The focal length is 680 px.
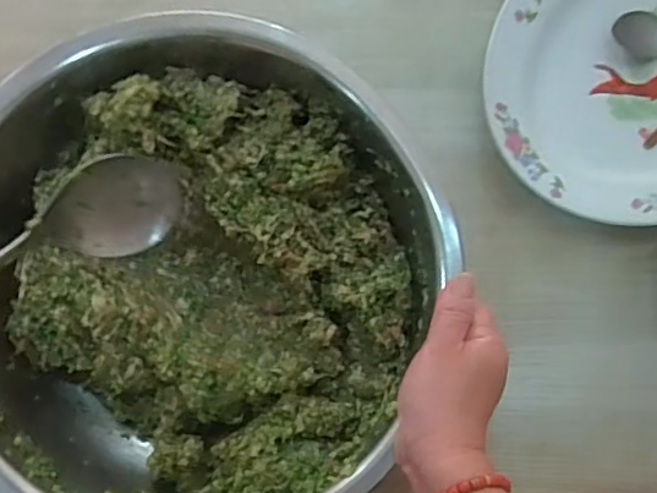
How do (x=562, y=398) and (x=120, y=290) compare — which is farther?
(x=562, y=398)

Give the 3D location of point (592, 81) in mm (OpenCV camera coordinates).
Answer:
(210, -127, 572)

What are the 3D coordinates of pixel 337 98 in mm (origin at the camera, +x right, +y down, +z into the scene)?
(5, -98, 486)

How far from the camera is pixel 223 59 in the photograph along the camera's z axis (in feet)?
1.656

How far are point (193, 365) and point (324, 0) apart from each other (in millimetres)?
342

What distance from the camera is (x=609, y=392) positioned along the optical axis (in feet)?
1.774

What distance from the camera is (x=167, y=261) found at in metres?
0.523

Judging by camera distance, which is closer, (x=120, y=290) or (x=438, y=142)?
(x=120, y=290)

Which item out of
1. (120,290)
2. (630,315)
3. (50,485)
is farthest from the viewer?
(630,315)

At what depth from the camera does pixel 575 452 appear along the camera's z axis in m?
0.550

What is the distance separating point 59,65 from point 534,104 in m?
0.348

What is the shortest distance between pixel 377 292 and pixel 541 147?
0.185m

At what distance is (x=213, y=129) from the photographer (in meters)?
0.485

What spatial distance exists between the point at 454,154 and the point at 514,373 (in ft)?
0.615

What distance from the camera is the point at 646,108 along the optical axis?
0.564m

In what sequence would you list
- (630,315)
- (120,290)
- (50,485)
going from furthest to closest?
(630,315), (120,290), (50,485)

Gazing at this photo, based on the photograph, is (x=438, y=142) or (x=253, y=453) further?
(x=438, y=142)

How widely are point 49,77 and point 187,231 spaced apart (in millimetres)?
136

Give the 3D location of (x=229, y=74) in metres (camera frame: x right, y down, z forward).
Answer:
(-0.072, -0.120, 0.510)

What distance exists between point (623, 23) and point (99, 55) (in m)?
0.401

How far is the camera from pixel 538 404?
560mm

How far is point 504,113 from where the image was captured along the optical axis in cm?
54.2

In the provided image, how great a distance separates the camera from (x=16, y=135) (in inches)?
18.80
